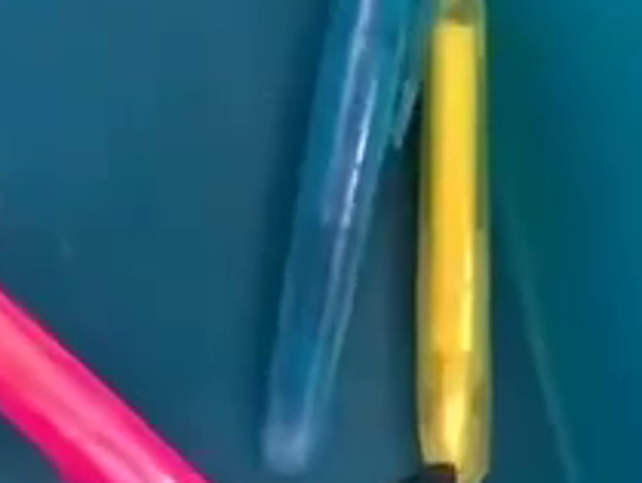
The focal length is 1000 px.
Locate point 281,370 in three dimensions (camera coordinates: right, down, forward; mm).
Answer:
(-6, 22, 168)

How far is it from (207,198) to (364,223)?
25 millimetres

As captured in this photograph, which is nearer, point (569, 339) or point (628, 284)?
point (628, 284)

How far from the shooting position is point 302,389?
0.551 ft

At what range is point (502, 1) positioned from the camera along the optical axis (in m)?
0.16

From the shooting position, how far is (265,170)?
16.5 centimetres

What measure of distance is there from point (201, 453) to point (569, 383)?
6.7cm

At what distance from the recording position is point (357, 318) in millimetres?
172

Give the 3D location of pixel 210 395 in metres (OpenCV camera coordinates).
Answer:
(-0.017, 0.025, 0.165)

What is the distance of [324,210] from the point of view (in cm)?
16.5

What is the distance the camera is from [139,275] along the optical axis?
16.0 centimetres

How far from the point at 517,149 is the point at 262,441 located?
0.215 ft

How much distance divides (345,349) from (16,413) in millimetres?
53

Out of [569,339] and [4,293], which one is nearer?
[4,293]

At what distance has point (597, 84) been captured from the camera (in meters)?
0.15

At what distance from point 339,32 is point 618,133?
0.05 metres

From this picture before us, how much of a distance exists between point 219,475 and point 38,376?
3.7 cm

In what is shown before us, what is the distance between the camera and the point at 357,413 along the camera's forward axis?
173mm

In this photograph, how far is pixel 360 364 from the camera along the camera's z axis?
17.3cm

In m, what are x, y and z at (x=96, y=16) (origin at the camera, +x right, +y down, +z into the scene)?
(-0.031, -0.032, 0.155)
